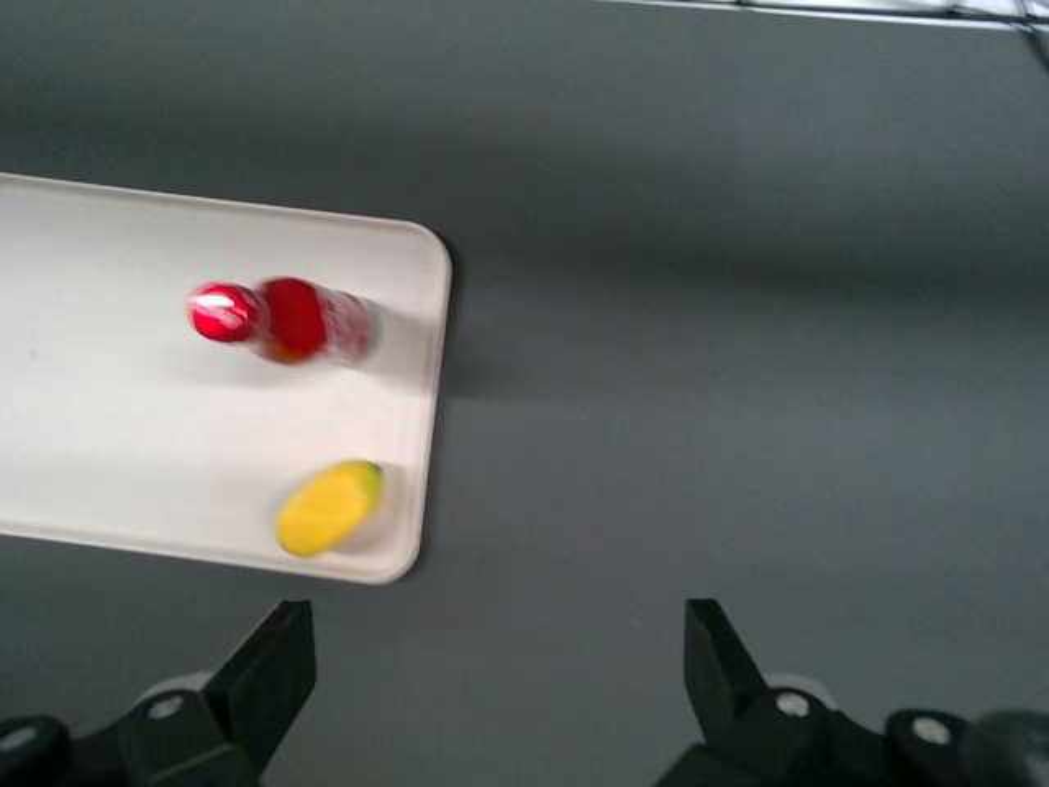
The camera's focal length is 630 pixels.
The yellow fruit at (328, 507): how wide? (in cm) 4.6 centimetres
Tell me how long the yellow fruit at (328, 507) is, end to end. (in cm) It's 8.3 centimetres long.
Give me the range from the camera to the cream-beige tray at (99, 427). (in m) About 0.474 metres from the camera.
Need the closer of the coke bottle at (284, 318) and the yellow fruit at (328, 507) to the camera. The coke bottle is in front.
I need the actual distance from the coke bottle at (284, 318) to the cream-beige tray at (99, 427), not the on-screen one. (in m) Roughly 0.257 metres.
